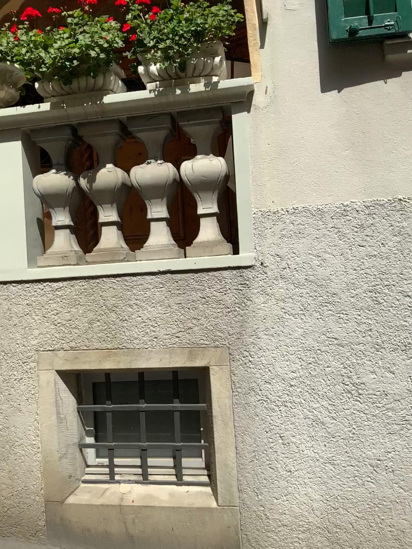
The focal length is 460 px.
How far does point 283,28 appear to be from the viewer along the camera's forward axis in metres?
2.29

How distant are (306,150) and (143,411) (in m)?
1.65

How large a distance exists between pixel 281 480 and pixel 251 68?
2068 millimetres

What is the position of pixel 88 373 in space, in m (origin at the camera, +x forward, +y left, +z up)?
(2.58, 0.67, -0.56)

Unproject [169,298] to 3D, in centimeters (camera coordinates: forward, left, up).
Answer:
(238, 19, -13)

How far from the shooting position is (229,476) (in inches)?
90.4

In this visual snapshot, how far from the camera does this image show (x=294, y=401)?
2254 millimetres

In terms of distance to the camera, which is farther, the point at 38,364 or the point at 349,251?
the point at 38,364

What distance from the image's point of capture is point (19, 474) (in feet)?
8.10

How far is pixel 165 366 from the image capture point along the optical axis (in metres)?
2.37

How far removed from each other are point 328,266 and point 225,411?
2.92 ft

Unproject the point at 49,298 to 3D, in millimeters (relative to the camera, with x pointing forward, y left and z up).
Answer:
(2482, 853, -137)

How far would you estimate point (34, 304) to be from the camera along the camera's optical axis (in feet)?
8.17

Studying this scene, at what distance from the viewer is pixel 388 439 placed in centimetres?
218

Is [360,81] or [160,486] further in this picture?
[160,486]

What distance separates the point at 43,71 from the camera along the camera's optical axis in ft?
7.84

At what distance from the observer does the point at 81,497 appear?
2.44 metres

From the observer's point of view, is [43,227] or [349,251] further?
[43,227]

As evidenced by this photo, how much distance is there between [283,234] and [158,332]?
2.67 feet

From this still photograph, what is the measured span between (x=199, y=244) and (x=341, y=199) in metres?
0.76

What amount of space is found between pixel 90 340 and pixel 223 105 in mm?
1408
